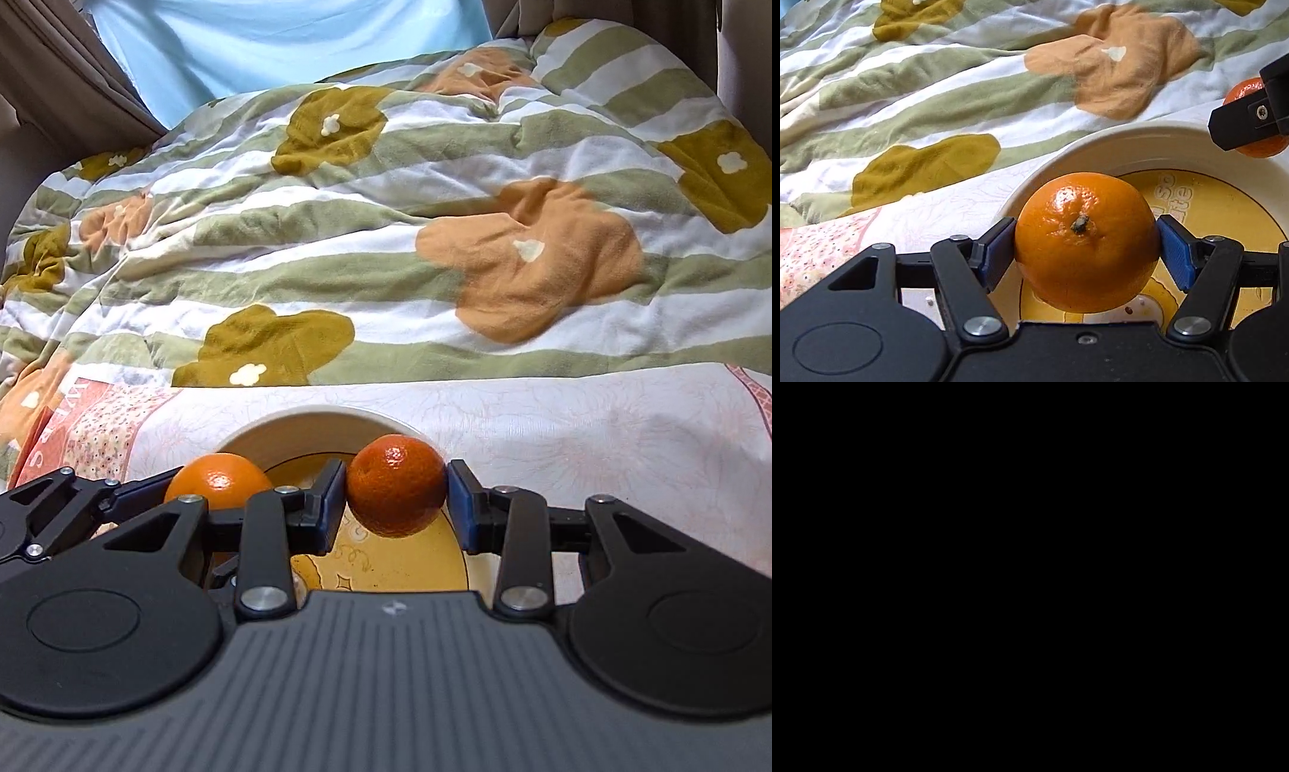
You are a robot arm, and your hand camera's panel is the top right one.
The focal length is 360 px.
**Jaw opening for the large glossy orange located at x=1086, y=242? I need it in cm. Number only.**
5.4

